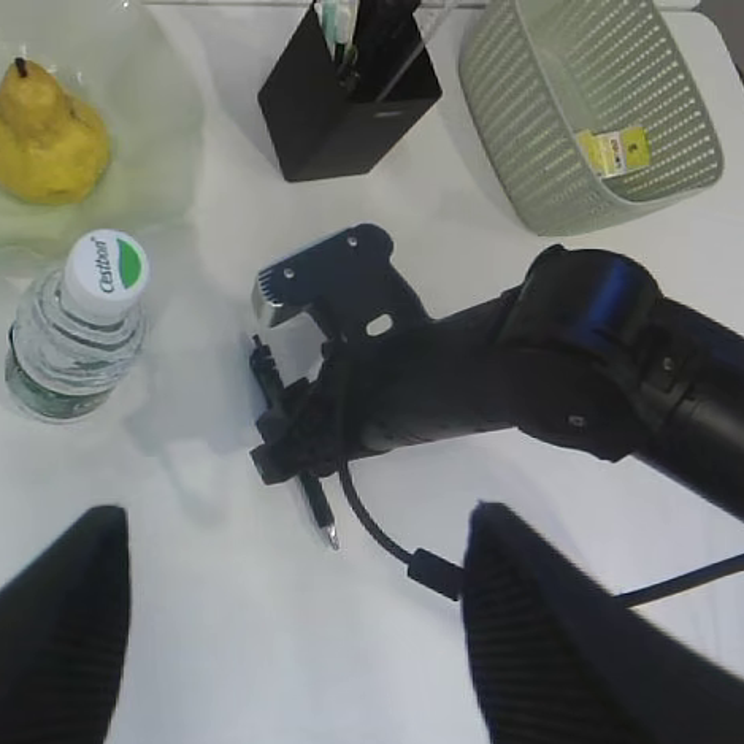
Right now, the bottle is 234 mm from the gripper tips.
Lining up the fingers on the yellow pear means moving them 141 mm to the left and 25 mm up.
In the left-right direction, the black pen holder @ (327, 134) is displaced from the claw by 22 mm to the right.
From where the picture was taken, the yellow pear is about 438 mm away.
